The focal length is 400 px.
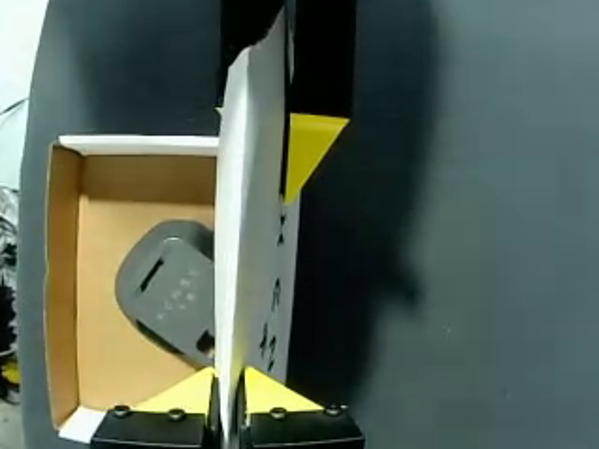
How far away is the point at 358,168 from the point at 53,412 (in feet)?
0.90

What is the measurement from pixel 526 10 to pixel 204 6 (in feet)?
0.92

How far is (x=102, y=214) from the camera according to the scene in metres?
0.25

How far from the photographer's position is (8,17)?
92.2cm

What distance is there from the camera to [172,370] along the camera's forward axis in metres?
0.25

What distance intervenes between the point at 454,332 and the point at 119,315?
0.796 ft

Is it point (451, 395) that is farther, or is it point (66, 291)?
point (451, 395)

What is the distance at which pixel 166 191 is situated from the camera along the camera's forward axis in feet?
0.82

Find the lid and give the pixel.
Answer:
(257, 244)

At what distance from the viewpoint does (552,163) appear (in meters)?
0.28

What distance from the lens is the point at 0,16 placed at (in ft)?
3.02

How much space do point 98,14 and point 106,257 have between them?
0.618 ft

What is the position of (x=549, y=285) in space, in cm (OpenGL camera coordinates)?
(21.0, -5.0, -28.0)

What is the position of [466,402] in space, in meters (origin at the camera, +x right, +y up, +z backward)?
(0.139, -0.139, -0.275)

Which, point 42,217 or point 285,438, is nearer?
point 285,438

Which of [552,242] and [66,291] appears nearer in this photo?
[66,291]

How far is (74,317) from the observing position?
245mm

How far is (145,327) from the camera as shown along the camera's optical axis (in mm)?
243

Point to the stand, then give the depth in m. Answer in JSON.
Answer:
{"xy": [172, 285], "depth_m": 0.235}
